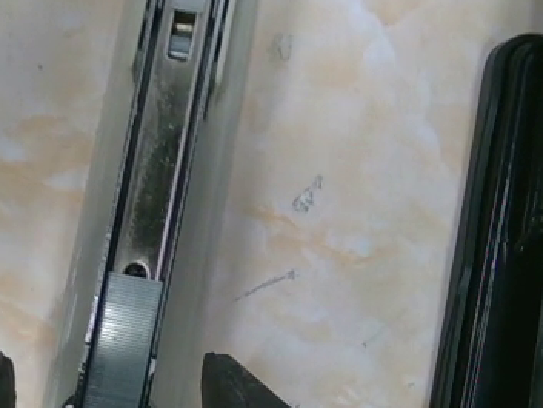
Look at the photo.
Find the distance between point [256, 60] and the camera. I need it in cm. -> 17.7 centimeters.
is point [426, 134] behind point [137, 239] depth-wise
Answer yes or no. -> Yes.
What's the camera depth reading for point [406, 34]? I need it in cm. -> 18.3 centimeters.
